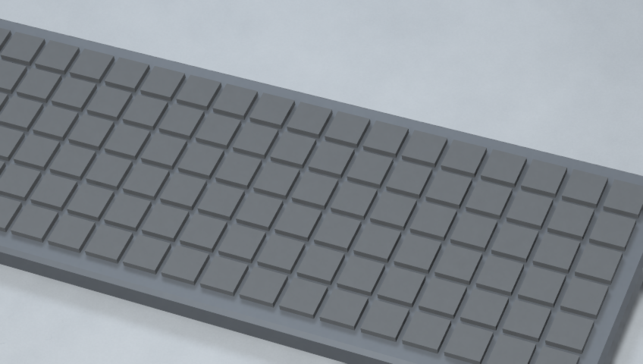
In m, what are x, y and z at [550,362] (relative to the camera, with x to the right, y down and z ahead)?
(0.095, 0.075, 0.904)

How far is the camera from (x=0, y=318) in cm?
97.2

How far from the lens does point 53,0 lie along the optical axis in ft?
3.605

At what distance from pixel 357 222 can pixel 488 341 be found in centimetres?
8.8

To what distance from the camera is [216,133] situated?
100.6cm

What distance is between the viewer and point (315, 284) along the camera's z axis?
0.944 m

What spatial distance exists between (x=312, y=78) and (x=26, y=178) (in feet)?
0.480

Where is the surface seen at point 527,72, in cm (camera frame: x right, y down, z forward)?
(9.7, -5.2, 103.3)

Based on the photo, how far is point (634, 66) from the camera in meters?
1.028

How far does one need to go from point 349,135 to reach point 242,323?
0.109 meters

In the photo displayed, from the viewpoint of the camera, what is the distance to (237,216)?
973 millimetres

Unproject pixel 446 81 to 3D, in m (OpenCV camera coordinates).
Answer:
(0.059, -0.048, 1.034)

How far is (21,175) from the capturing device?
1003 mm

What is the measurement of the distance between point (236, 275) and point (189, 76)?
12.6 centimetres

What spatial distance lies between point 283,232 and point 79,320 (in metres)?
0.098

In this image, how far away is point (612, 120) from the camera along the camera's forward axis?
1.008m

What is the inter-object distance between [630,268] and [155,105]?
0.781 ft

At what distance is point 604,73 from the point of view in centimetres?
102.7
